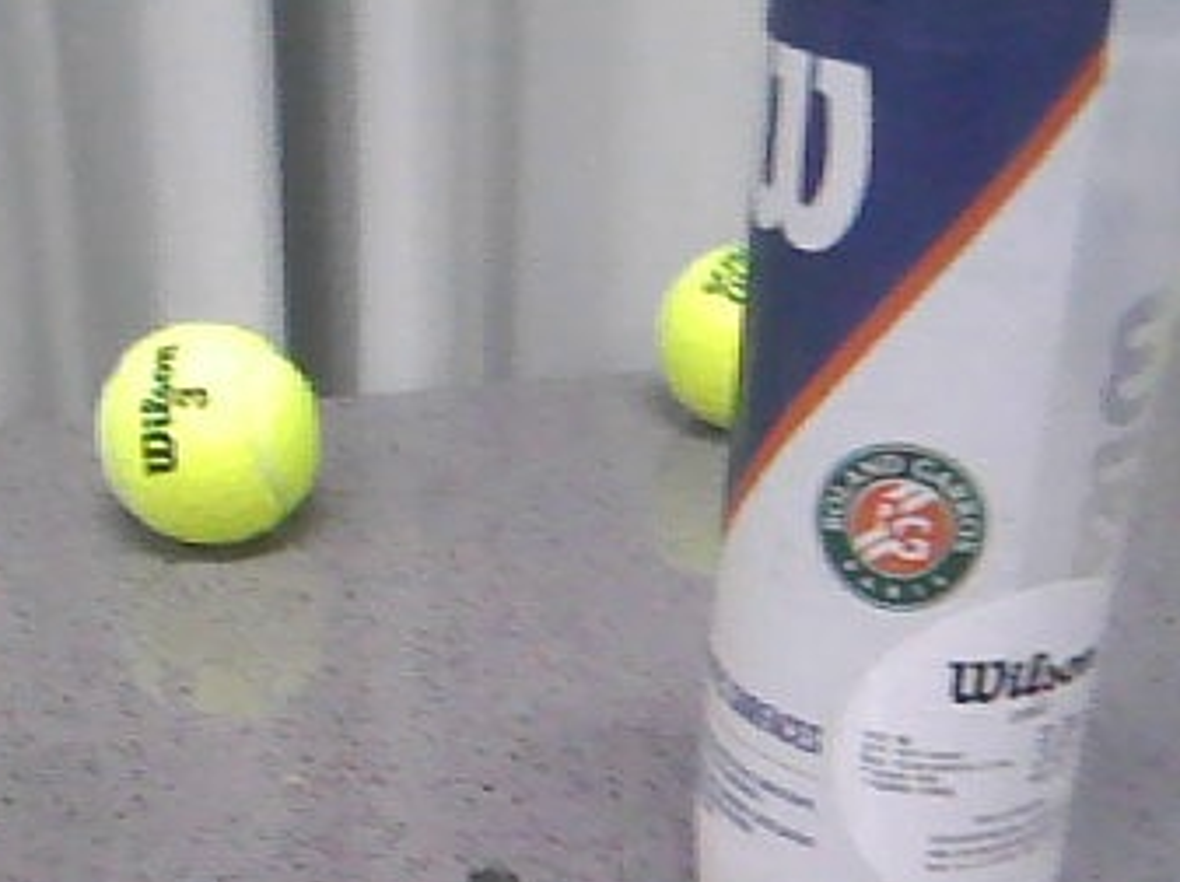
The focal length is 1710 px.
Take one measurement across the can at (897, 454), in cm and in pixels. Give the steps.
True span ≈ 6.7 cm
Opposite edges: (733, 440), (1131, 474)
Span in the image = √((1131 − 733)² + (474 − 440)²) = 399 px
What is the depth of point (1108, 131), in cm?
25.9
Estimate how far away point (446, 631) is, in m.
0.496
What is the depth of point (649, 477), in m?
0.597
